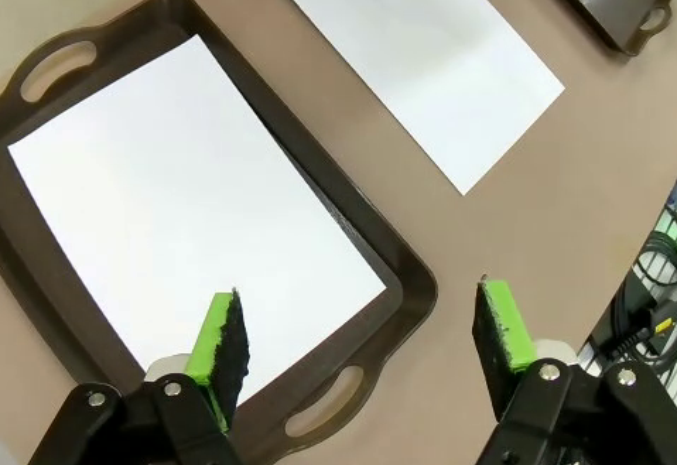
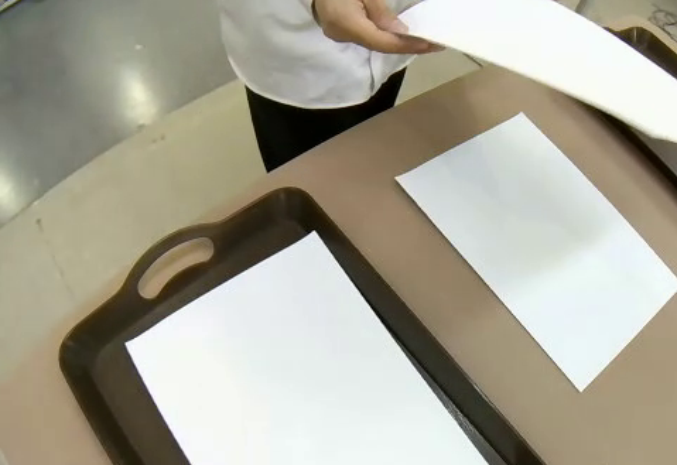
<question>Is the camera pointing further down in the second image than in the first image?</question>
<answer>No.</answer>
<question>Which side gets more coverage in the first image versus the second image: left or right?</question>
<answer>Right.</answer>
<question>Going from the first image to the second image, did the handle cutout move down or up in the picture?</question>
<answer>Down.</answer>
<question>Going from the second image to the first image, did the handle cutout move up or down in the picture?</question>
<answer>Up.</answer>
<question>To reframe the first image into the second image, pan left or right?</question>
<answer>Left.</answer>
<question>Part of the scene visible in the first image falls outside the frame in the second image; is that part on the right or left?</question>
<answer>Right.</answer>
